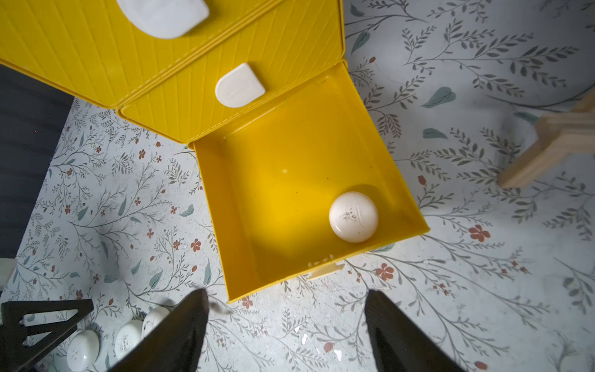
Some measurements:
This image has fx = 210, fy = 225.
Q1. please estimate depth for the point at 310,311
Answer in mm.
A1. around 234 mm

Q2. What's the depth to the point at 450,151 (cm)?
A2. around 21.7 cm

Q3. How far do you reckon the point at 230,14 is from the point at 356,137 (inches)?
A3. around 6.8 in

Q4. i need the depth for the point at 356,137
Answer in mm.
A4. around 249 mm

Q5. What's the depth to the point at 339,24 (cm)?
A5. around 15.9 cm

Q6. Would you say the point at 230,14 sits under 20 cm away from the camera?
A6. yes

